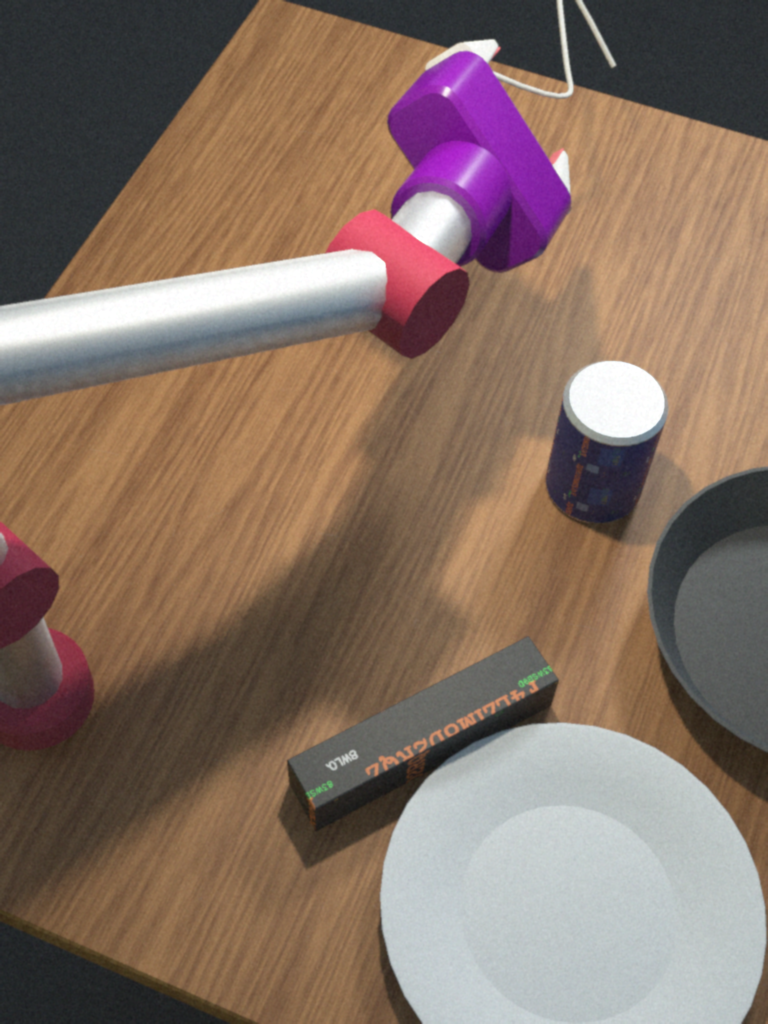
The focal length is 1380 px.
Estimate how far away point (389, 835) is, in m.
0.906
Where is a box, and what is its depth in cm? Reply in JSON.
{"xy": [420, 732], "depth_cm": 90.0}
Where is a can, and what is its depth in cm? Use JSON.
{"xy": [605, 441], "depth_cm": 95.0}
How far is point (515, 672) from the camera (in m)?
0.925
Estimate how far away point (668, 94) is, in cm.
242.4
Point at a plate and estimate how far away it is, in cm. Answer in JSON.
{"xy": [571, 888], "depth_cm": 88.6}
